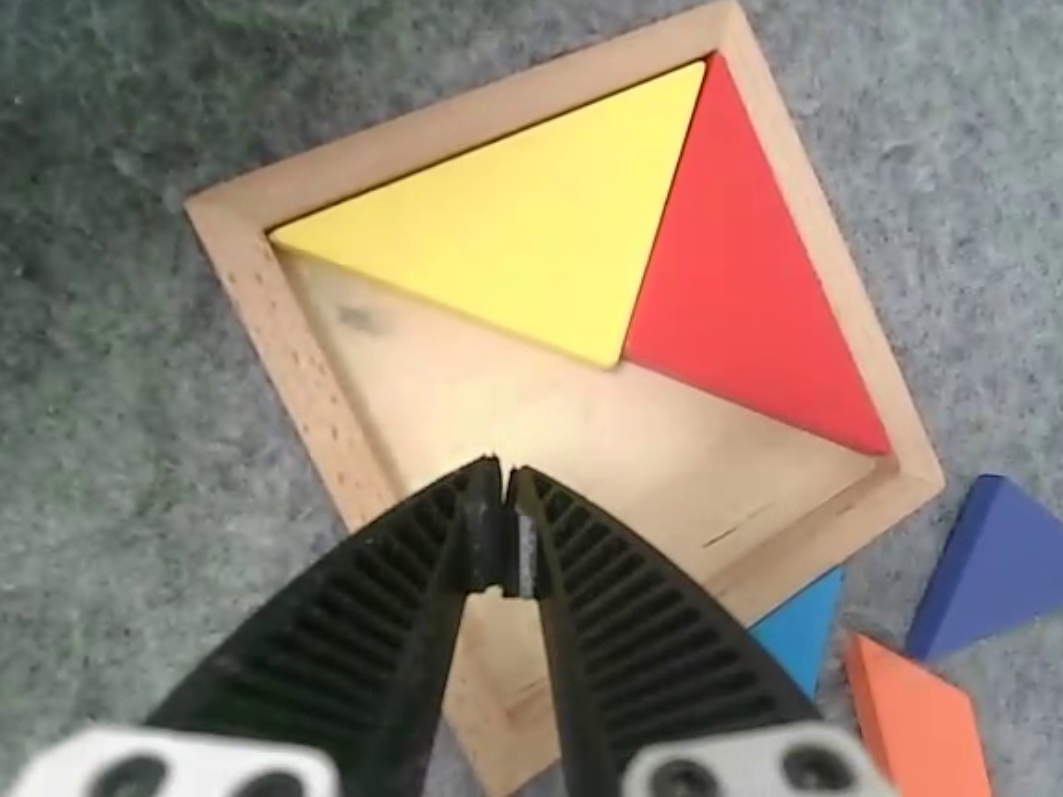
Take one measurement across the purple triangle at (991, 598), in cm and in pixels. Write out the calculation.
Actual span ≈ 4.4 cm
Edge pixels: (946, 654), (1056, 519)
Span in pixels = √((1056 − 946)² + (654 − 519)²) = 174 px
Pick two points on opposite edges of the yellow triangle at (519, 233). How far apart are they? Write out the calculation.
Actual span ≈ 4.3 cm
Edge pixels: (485, 147), (566, 351)
Span in pixels = √((566 − 485)² + (351 − 147)²) = 219 px
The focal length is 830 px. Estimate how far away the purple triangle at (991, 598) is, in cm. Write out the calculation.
Distance from the camera = focal length × actual span / span in pixels = 830 × 4.4 / 174 = 21.0 cm
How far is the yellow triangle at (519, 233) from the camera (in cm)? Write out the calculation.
Distance from the camera = focal length × actual span / span in pixels = 830 × 4.3 / 219 = 16.3 cm
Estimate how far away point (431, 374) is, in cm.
16.2
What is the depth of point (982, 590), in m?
0.194
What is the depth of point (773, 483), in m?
0.183
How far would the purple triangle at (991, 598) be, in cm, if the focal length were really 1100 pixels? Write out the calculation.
Distance from the camera = focal length × actual span / span in pixels = 1100 × 4.4 / 174 = 27.8 cm
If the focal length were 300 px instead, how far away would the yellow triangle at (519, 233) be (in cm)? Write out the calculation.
Distance from the camera = focal length × actual span / span in pixels = 300 × 4.3 / 219 = 5.9 cm
